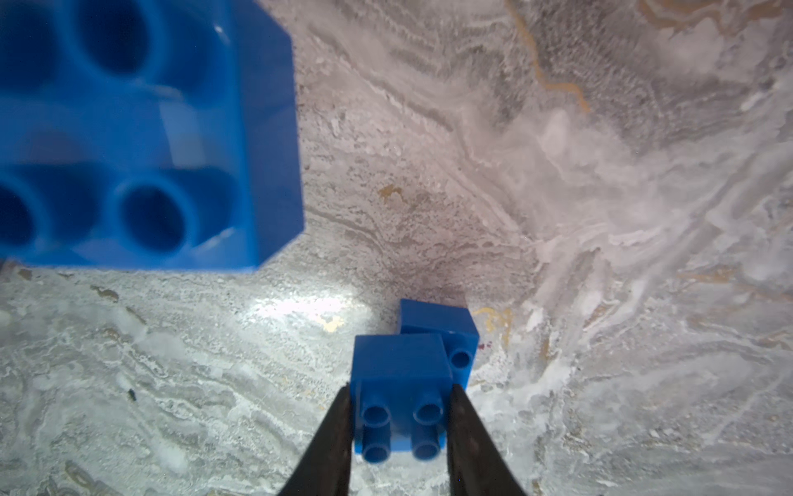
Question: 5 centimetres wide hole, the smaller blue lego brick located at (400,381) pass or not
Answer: yep

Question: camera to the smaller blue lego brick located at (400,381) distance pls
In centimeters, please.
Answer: 9 centimetres

